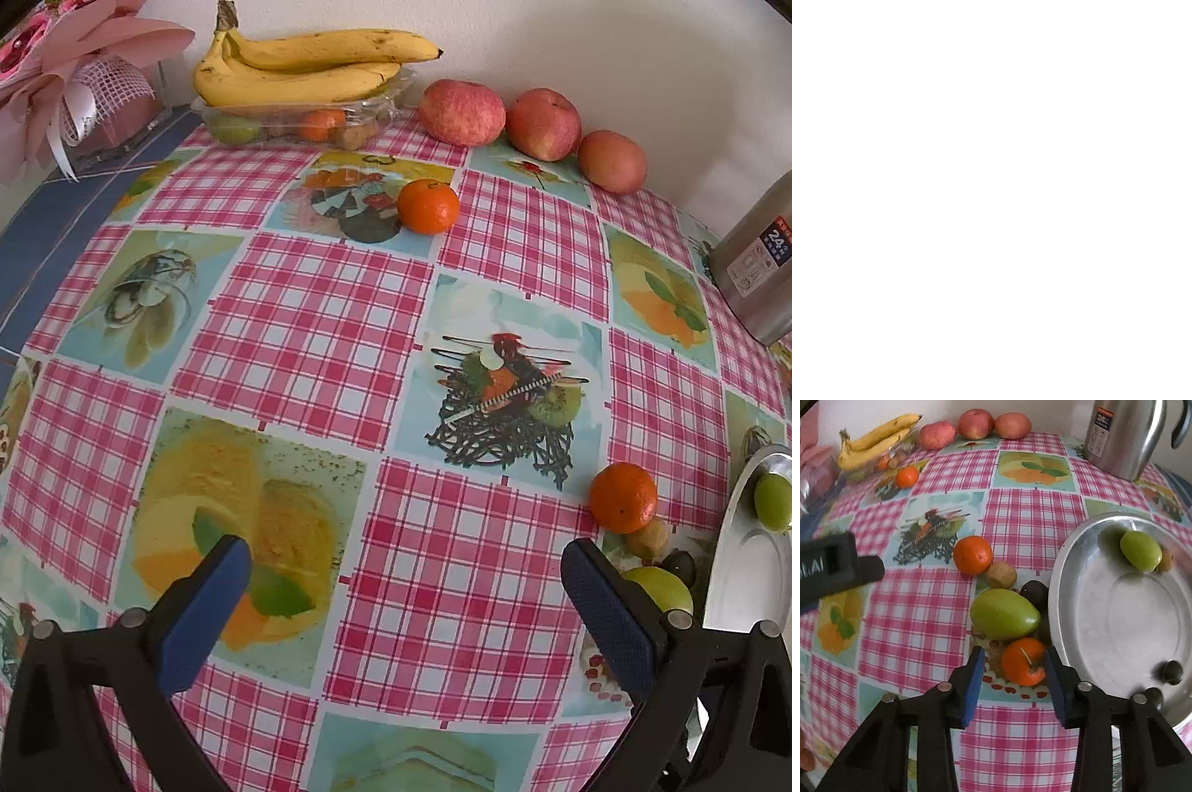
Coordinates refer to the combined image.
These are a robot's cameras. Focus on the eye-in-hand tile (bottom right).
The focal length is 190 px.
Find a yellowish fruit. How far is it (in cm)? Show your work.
Pixel: (1001, 576)
Endpoints: (986, 573), (1017, 576)
Size in the image = sqrt((1017 - 986)^2 + (576 - 573)^2) = 31 px
Actual size: about 2.6 cm
Depth = focal length * actual size / size in the image = 190 * 2.6 / 31 = 15.9 cm
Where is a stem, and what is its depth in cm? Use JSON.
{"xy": [1026, 656], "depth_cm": 12.1}
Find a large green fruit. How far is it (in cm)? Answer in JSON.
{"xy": [1003, 613], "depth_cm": 13.0}
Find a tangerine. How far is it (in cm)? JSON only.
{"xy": [973, 555], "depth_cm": 14.9}
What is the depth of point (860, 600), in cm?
16.7
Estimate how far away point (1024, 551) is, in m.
0.18
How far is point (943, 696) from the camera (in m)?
0.07
